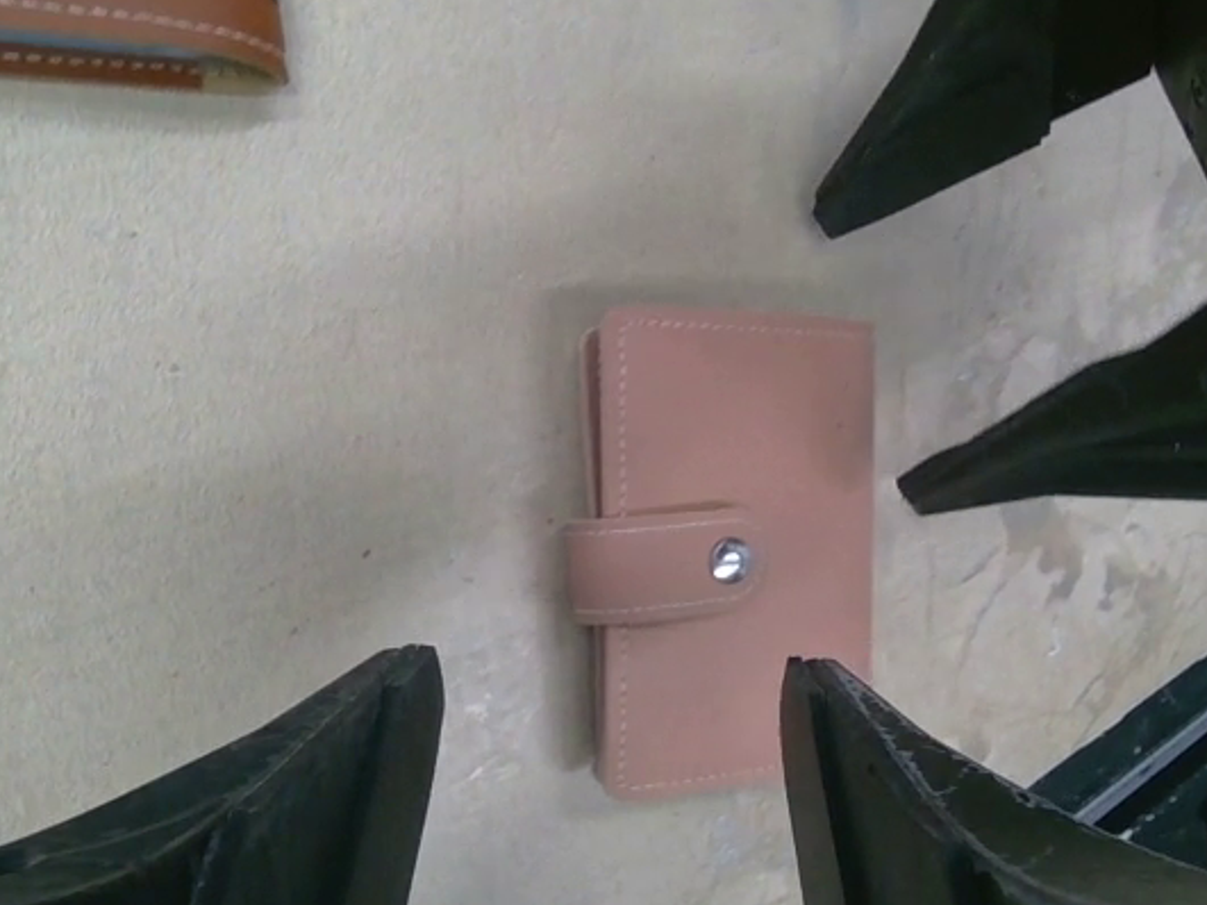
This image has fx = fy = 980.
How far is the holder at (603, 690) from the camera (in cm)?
21.7
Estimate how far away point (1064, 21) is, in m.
0.195
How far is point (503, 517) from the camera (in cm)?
20.9
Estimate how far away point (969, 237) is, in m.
0.280
